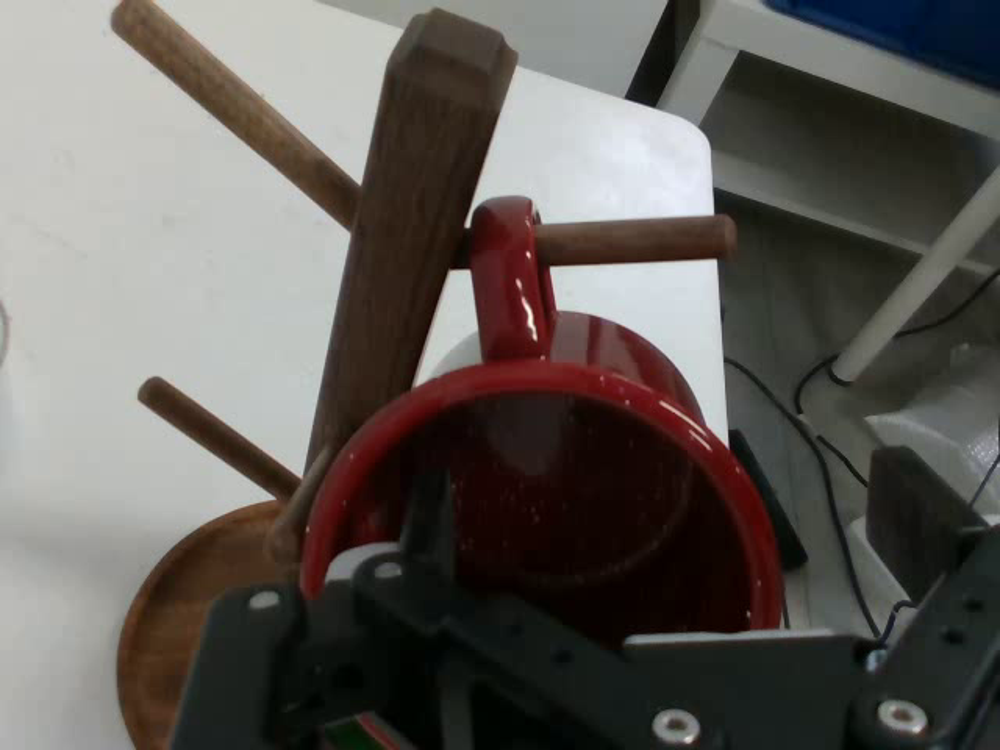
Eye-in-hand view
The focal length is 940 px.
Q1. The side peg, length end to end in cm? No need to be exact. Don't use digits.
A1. four centimetres

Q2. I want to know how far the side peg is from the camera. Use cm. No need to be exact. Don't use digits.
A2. twenty centimetres

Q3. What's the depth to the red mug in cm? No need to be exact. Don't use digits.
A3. twenty-six centimetres

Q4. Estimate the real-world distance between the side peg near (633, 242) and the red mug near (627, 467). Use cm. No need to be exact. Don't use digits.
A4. eight centimetres

